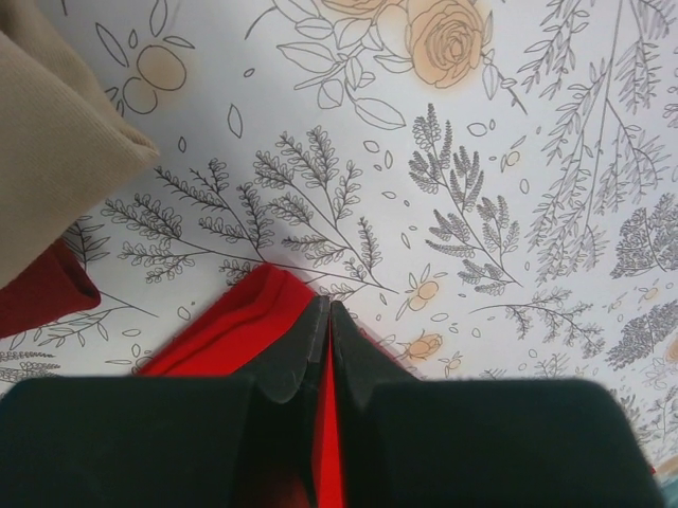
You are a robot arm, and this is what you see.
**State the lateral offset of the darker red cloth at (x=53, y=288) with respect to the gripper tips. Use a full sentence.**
Taken left-right from the claw, the darker red cloth at (x=53, y=288) is located 7.6 centimeters to the left.

